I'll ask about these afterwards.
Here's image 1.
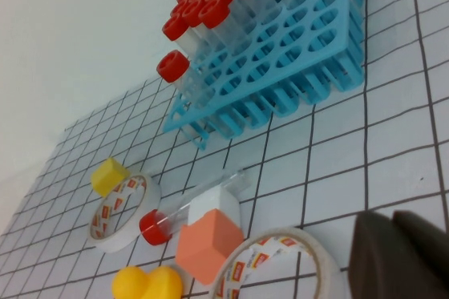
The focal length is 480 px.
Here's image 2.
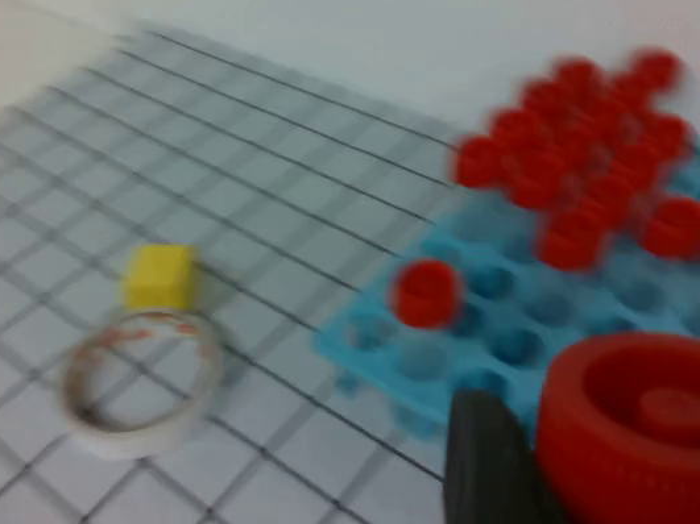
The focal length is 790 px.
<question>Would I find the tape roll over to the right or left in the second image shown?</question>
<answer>Left.</answer>
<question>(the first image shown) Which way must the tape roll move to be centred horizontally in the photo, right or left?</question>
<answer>Right.</answer>
